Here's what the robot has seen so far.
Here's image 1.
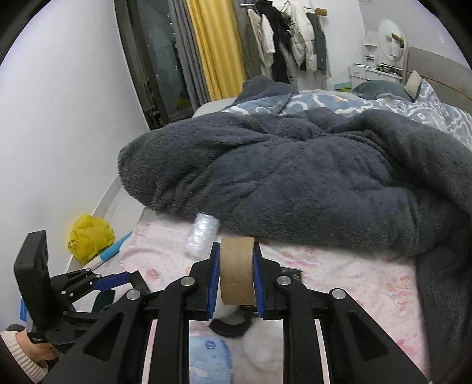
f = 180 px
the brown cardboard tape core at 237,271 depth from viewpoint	0.102 m
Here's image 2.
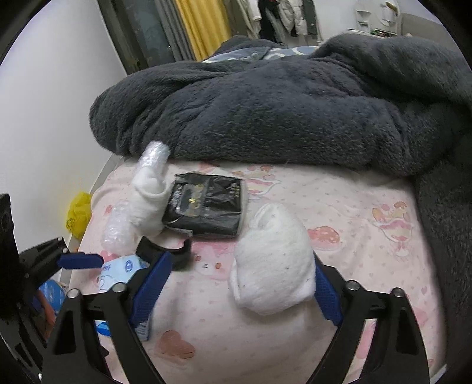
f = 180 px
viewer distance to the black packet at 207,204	0.155 m
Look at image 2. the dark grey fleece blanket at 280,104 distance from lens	0.162 m
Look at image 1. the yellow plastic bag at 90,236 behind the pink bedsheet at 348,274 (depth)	0.598 m
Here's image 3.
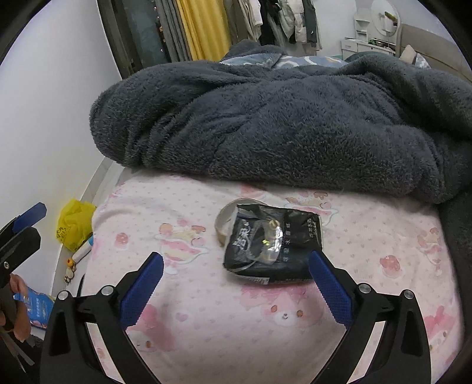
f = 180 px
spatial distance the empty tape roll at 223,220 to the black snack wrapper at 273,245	0.052 m
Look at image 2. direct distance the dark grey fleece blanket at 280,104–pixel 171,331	0.224 m
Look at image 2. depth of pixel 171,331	0.103 m
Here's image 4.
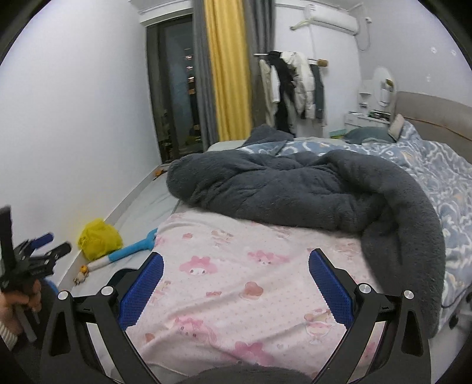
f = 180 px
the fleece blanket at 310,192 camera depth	0.408 m
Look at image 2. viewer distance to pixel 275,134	0.175 m
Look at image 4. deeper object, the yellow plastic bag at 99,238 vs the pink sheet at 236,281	the yellow plastic bag
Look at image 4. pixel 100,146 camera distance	1.152 m
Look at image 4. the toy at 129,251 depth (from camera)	0.964 m
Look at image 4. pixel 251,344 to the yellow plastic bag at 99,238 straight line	1.145 m
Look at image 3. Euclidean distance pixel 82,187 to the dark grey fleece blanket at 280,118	1.400 m
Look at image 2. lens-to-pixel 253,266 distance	0.092 m
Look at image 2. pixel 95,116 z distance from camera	0.236 m
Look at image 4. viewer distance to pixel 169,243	0.397 m
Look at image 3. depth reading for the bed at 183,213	0.192 m
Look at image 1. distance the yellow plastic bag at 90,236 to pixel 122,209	0.396 m
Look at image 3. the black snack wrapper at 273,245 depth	0.123 m
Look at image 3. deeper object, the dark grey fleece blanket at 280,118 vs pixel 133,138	pixel 133,138
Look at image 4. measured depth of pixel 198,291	0.265 m
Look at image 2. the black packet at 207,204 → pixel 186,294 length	0.078 m
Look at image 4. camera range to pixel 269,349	0.176 m
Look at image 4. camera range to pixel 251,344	0.183 m
